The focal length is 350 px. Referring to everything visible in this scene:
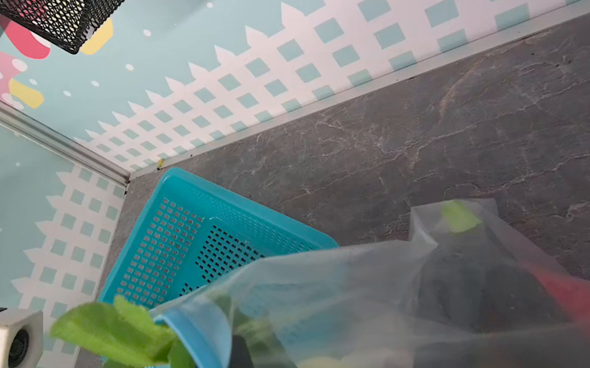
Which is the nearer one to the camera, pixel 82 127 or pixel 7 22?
pixel 7 22

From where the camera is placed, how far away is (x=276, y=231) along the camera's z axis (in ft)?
1.265

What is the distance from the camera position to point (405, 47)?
494 mm

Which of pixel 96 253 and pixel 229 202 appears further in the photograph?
pixel 96 253

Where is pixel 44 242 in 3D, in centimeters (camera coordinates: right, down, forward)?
(-56.0, 12.5, 68.3)

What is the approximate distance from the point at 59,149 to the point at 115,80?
29.9 cm

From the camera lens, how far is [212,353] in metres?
0.078

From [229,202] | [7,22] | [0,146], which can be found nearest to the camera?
[229,202]

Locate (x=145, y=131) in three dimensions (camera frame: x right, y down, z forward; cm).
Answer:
(-32.7, -10.8, 69.9)

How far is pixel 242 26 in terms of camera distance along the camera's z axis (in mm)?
468

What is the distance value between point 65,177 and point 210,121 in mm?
413

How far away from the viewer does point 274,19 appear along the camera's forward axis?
457 mm

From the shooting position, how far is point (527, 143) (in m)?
0.381

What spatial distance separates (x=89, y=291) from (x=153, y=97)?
48.1cm

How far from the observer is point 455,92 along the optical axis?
1.444 ft

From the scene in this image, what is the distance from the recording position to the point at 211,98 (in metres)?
0.595

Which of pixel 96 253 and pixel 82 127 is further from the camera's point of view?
pixel 96 253

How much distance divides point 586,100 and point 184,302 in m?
0.418

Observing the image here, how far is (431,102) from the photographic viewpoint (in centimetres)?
45.2

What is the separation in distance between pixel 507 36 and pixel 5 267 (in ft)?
2.974

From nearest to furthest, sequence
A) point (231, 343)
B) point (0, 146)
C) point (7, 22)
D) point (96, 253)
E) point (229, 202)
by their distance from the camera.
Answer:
point (231, 343) < point (229, 202) < point (7, 22) < point (0, 146) < point (96, 253)

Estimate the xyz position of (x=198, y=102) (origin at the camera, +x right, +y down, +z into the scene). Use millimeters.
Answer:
(-180, -142, 607)

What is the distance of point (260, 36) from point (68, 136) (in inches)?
22.09
